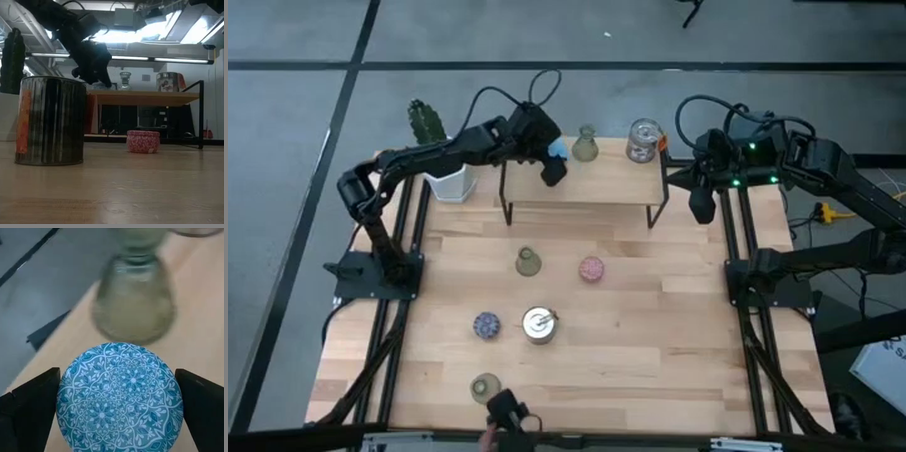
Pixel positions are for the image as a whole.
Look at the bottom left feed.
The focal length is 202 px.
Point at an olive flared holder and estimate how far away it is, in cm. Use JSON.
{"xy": [134, 296], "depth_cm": 13.0}
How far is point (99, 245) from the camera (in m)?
1.66
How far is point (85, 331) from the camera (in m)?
0.17
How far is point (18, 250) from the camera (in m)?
1.73
